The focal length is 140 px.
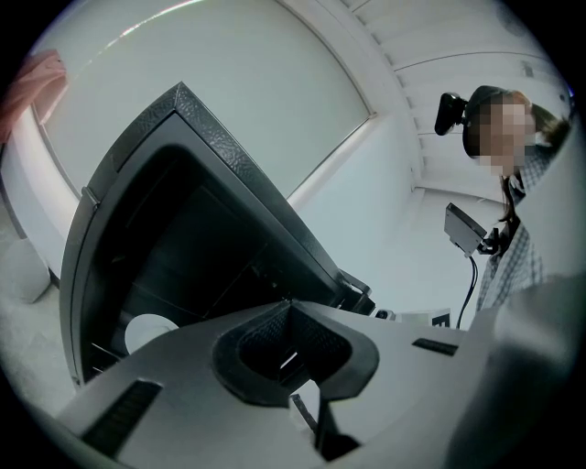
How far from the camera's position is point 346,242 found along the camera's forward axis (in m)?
0.872

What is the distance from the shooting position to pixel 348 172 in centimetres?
73.3

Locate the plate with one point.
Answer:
[151,331]

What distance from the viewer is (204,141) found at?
3.80 inches

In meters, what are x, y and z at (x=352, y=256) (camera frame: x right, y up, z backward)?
(0.432, -0.153, -0.943)

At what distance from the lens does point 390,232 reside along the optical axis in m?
1.150

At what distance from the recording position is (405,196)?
1.218 m

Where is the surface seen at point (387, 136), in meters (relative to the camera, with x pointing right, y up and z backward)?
(0.772, 0.808, -0.853)

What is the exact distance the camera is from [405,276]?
0.908m

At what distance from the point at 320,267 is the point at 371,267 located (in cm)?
113.0

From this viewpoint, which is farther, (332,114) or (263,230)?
(332,114)

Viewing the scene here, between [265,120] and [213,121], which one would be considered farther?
[265,120]

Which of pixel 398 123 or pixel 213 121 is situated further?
pixel 398 123

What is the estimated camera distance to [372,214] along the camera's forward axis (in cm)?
95.6

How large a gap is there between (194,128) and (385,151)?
128.2 cm

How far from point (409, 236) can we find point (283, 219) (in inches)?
56.21

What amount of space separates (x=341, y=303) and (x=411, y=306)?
1.034 meters

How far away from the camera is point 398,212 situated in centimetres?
118.9
